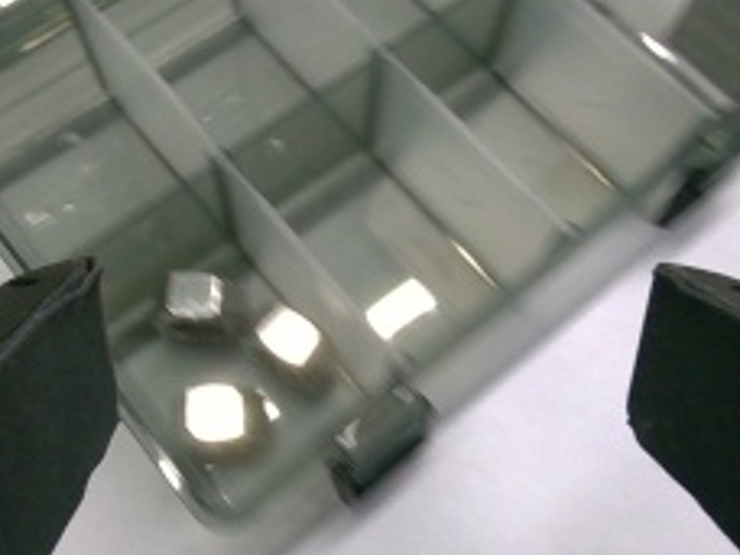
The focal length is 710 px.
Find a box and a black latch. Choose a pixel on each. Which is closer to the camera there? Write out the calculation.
Box: pixel (329, 160), depth ≈ 19.7 cm
Black latch: pixel (381, 452), depth ≈ 15.8 cm
Comparison: 15.8 < 19.7
Answer: black latch
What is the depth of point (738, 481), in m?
0.09
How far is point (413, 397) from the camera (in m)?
0.15
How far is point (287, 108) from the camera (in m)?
0.21
